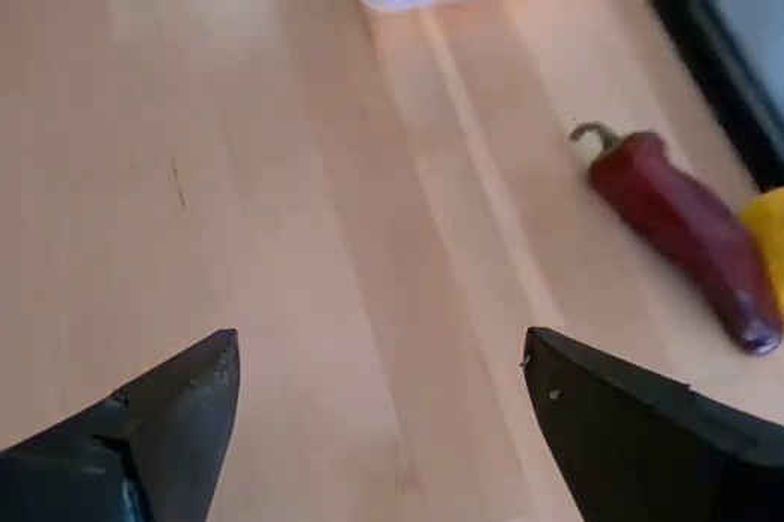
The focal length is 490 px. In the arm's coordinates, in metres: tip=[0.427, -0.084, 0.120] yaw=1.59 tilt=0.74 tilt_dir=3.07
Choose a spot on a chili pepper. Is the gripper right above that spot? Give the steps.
Chili pepper: pixel (668, 205)
Going straight down, the gripper lands at: (335, 410)
Error right in the picture ≈ 0.159 m
Error up in the picture ≈ 0.093 m
Picture right, in the arm's axes = (cos(yaw), sin(yaw)) = (cos(1.59), sin(1.59)) = (-0.019, 1.000)
Picture up, in the arm's axes = (-sin(yaw), cos(yaw)) = (-1.000, -0.019)
Move = error right × picture right + error up × picture up = 0.159 × (-0.019, 1.000) + 0.093 × (-1.000, -0.019) = (-0.096, 0.157) m
New position = tip + move = (0.427, -0.084) + (-0.096, 0.157) = (0.331, 0.073) m
Distance to move = √((-0.096)² + 0.157²) = 0.184 m
Lined up (within 0.02 m)? 0.184 ≥ 0.02, so no
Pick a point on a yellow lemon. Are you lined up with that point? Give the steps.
Yellow lemon: pixel (778, 218)
Going straight down, the gripper lands at: (335, 410)
Error right in the picture ≈ 0.212 m
Error up in the picture ≈ 0.087 m
Picture right, in the arm's axes = (cos(yaw), sin(yaw)) = (cos(1.59), sin(1.59)) = (-0.019, 1.000)
Picture up, in the arm's axes = (-sin(yaw), cos(yaw)) = (-1.000, -0.019)
Move = error right × picture right + error up × picture up = 0.212 × (-0.019, 1.000) + 0.087 × (-1.000, -0.019) = (-0.091, 0.210) m
New position = tip + move = (0.427, -0.084) + (-0.091, 0.210) = (0.336, 0.126) m
Distance to move = √((-0.091)² + 0.210²) = 0.229 m
Lined up (within 0.02 m)? 0.229 ≥ 0.02, so no
